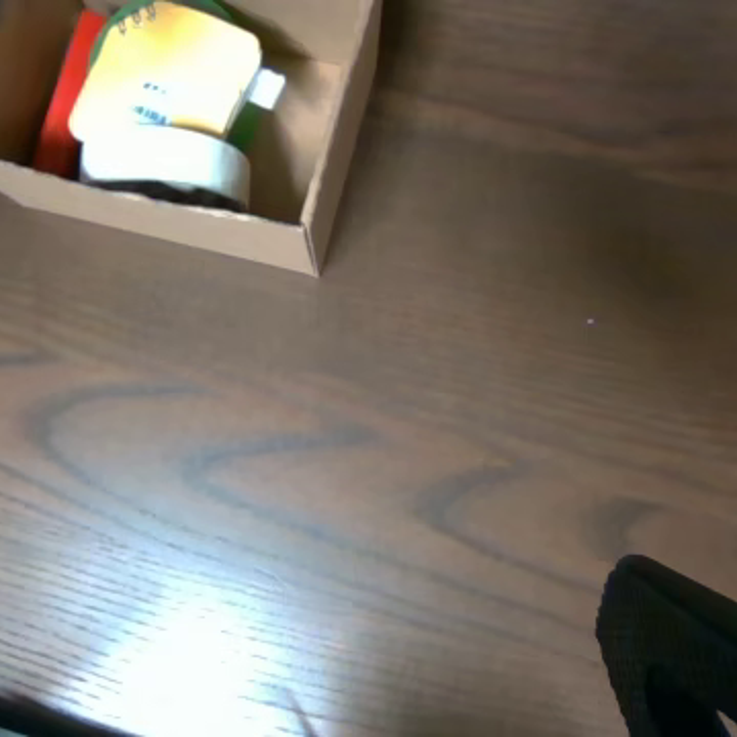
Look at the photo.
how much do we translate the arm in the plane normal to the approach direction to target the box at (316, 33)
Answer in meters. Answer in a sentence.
Shift it 0.018 metres to the right and 0.087 metres up.
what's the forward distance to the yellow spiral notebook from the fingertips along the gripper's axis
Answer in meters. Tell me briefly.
Close to 0.261 metres.
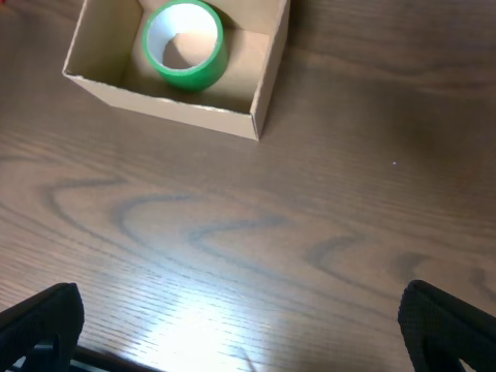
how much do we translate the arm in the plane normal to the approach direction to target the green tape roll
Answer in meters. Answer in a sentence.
Shift it 0.047 metres to the left and 0.025 metres up.
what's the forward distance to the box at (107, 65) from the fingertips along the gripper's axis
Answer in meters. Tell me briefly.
Close to 0.329 metres.
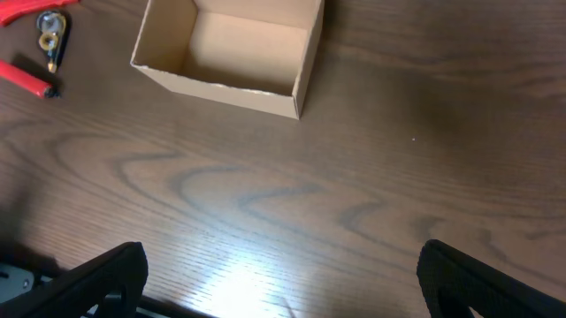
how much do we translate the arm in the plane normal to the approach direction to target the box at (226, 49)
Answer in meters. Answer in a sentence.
Shift it 0.081 metres to the left and 0.041 metres up.
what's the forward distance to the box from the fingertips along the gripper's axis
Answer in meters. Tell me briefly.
Close to 0.372 metres.
